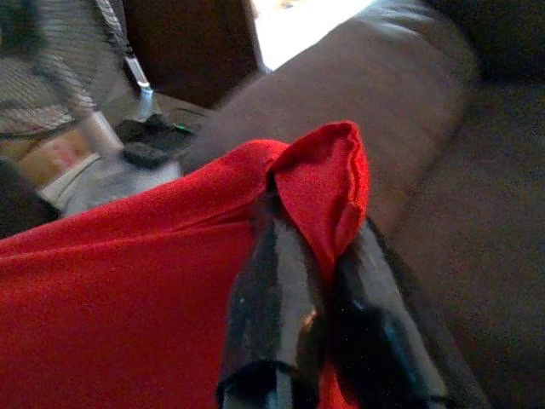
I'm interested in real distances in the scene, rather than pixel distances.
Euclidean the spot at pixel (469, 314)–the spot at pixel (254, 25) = 1038 millimeters
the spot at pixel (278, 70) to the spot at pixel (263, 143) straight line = 450 millimeters
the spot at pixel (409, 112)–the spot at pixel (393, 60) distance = 114 millimeters
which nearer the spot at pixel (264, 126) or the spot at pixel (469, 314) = the spot at pixel (469, 314)
